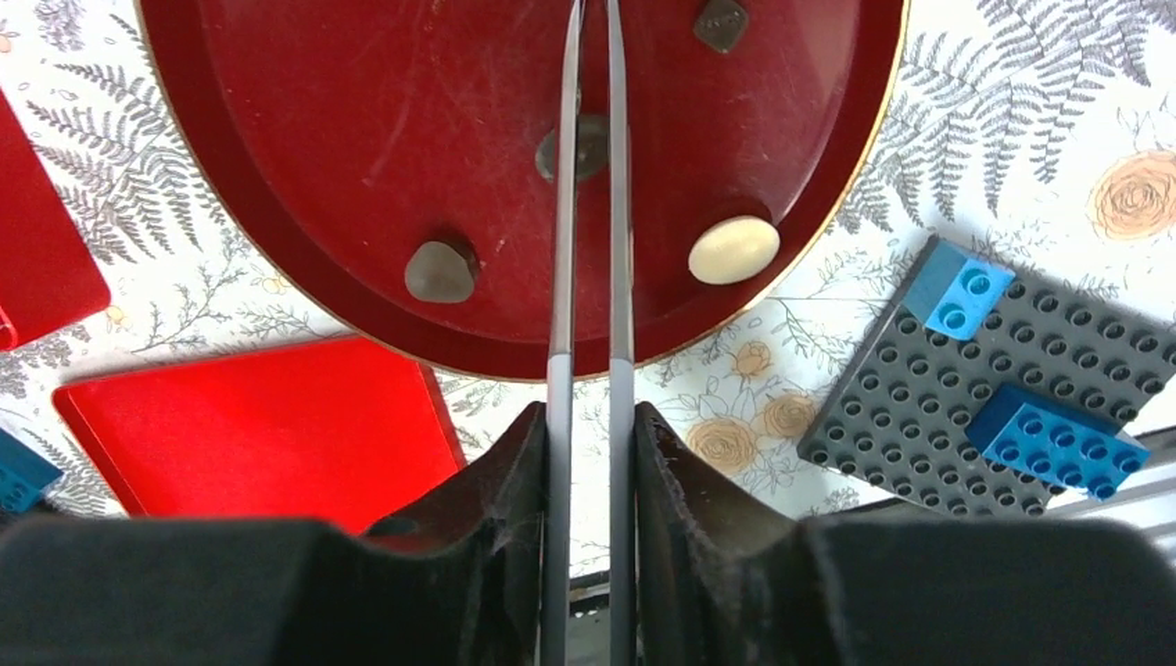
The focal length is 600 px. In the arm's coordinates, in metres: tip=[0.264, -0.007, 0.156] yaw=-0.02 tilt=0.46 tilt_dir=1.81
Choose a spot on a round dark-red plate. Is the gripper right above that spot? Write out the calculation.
Round dark-red plate: pixel (347, 125)
Spot straight below the gripper: (634, 247)
Offset right in the picture: about -0.134 m
Offset up in the picture: about 0.055 m
Picture right, in the arm's axes = (cos(yaw), sin(yaw)) = (cos(-0.02), sin(-0.02)) = (1.000, -0.020)
Picture up, in the arm's axes = (-sin(yaw), cos(yaw)) = (0.020, 1.000)
Move = offset right * picture right + offset up * picture up = -0.134 * (1.000, -0.020) + 0.055 * (0.020, 1.000) = (-0.133, 0.058) m
New position = tip + move = (0.264, -0.007) + (-0.133, 0.058) = (0.131, 0.051) m
Length of the move = sqrt((-0.133)^2 + 0.058^2) = 0.145 m
Lined up (within 0.02 m)? 0.145 >= 0.02, so no
